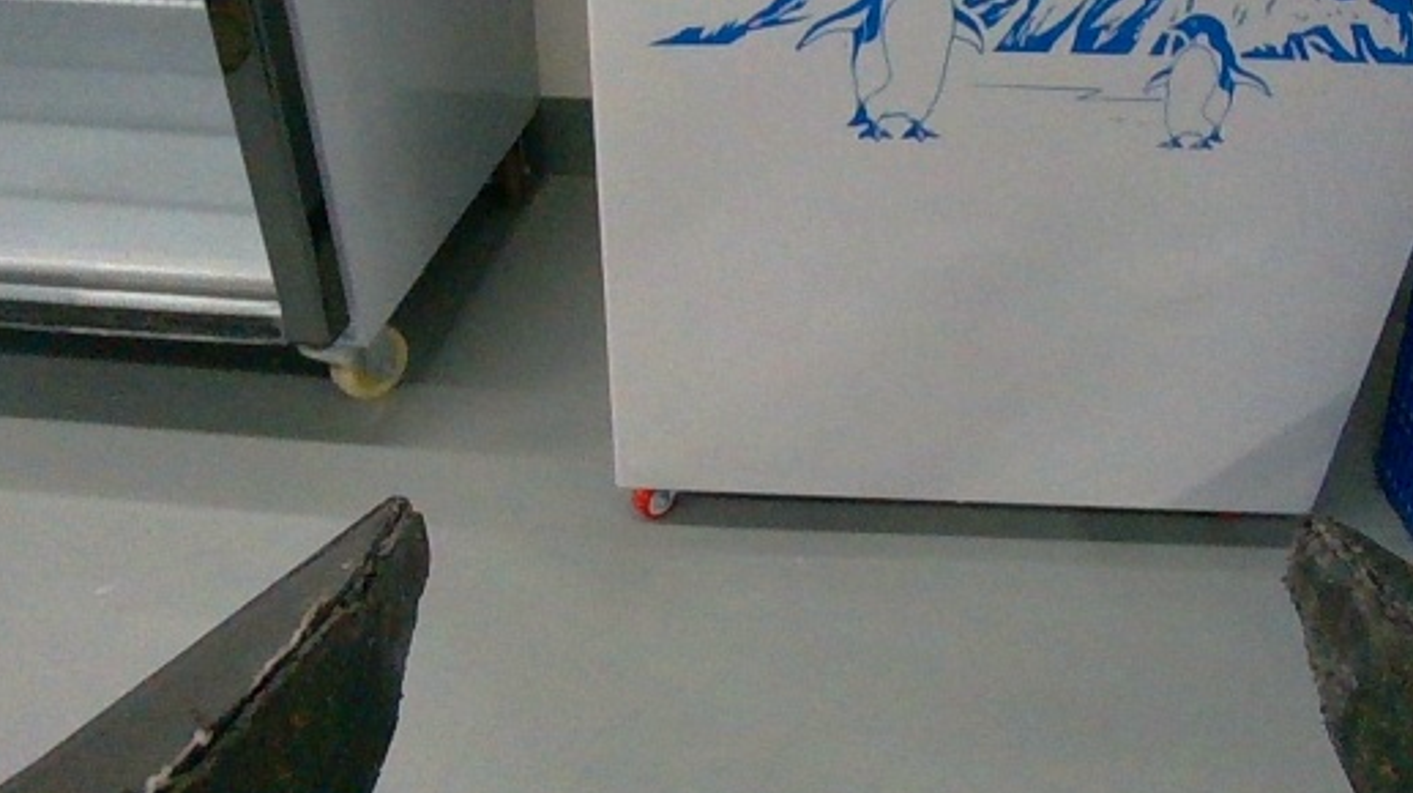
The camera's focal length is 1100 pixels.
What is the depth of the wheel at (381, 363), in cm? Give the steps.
Real size ≈ 6.3 cm
Edges: (342, 391), (405, 347)
Apparent size = √((405 − 342)² + (391 − 347)²) = 77 px
Distance from the camera = focal length × real size / apparent size = 1100 × 6.3 / 77 = 90.0 cm
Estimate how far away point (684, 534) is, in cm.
81.5
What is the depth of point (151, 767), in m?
0.066
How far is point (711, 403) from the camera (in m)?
0.747
